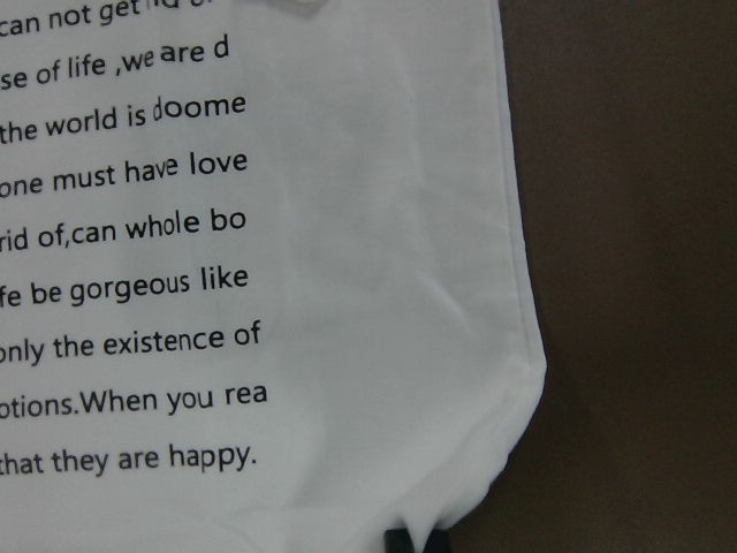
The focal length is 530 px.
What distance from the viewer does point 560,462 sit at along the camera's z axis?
192mm

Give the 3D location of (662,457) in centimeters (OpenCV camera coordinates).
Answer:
(10.4, 6.5, 18.8)

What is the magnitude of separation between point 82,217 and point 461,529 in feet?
0.62

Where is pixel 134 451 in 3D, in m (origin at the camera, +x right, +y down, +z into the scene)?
(-0.093, 0.069, 0.209)

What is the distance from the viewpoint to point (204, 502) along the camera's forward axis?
0.675ft

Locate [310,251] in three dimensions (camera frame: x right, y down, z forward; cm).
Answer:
(-2.3, -0.9, 20.3)

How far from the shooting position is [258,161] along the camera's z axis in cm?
20.7

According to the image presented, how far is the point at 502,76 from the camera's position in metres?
0.20

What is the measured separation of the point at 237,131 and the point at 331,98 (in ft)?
0.13

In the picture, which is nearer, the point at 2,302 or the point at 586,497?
the point at 586,497

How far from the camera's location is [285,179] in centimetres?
20.5

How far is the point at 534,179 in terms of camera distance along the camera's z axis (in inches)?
7.71

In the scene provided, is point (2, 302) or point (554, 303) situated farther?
point (2, 302)

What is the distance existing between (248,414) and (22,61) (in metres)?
0.17

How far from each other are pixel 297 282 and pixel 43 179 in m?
0.12

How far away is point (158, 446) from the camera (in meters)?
0.21

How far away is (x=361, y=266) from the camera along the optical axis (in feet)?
0.66

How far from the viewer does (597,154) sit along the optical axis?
0.19m

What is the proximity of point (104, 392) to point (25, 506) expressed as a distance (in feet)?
0.19

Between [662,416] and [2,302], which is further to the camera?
[2,302]

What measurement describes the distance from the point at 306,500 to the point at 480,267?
0.11m
